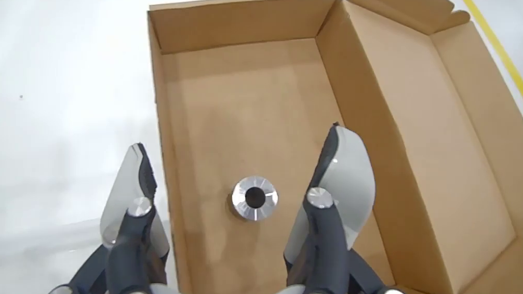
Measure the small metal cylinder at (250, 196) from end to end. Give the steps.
Physical size ~ 3.8 cm
Opposite edges: (233, 188), (274, 208)
Size in the image = sqrt((274 - 233)**2 + (208 - 188)**2) = 46 px
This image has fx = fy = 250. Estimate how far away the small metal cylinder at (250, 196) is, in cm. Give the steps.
Distance from the camera = focal length * physical size / size in the image = 250 * 3.8 / 46 = 20.7 cm
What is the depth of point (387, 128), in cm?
23.3
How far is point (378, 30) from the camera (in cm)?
27.9
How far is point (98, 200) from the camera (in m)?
0.247
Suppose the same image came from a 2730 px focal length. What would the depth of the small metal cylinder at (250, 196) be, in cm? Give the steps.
Distance from the camera = focal length * physical size / size in the image = 2730 * 3.8 / 46 = 225.5 cm
